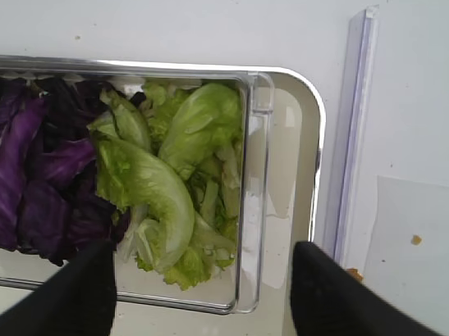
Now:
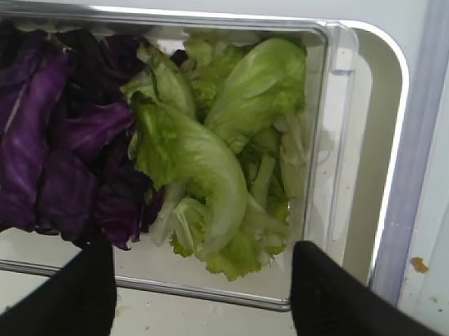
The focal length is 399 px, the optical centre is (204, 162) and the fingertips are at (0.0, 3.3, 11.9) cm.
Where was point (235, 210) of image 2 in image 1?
[185, 228]
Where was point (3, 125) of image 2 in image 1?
out of view
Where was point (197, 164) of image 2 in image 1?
[150, 189]
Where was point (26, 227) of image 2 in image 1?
[9, 247]
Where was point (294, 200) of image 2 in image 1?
[236, 219]
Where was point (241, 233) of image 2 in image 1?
[192, 248]
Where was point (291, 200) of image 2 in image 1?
[235, 219]
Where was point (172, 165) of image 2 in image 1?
[126, 191]
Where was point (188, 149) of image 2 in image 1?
[142, 177]
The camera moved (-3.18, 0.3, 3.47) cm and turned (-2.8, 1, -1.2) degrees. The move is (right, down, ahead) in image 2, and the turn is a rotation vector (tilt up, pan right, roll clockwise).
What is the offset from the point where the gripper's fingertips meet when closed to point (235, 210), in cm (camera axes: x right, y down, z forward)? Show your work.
Same point in image 1: (185, 228)
Lens distortion: small
Corrected for the turn = (185, 228) rotated by (2.8, -1, 1.2) degrees = (177, 208)
Shift in x = 177 - 235 = -58 px
Pixels from centre = 177 - 204 = -27 px
Depth = (focal length · move right - pixels from centre · move ahead) / shift = (399 · (-3.18) - (-27) · 3.47) / (-58) = (-1268.82 - (-93.69)) / (-58) = -1175.13 / (-58) = 20.3 cm
Right of the camera = (x - centre x) · depth / focal length = (235 - 204) · 20.3 / 399 = 1.6 cm
Down from the camera = (y - centre y) · depth / focal length = (210 - 162) · 20.3 / 399 = 2.4 cm
From the fingertips = (right, down, depth) - fingertips = (1.6, 2.4, 20.3) - (0.0, 3.3, 11.9) = (1.6, -0.9, 8.4) cm
Would the fingertips close on that exact spot? no
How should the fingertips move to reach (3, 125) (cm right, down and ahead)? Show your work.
Same point in image 1: out of view, so can't triangulate
Estimated depth ≈ 22.3 cm
Right of the camera ≈ -11.1 cm
Down from the camera ≈ -2.0 cm
From the fingertips = (right, down, depth) - fingertips = (-11.1, -2.0, 22.3) - (0.0, 3.3, 11.9) = (-11.1, -5.3, 10.4) cm
Would the fingertips close on that exact spot? no
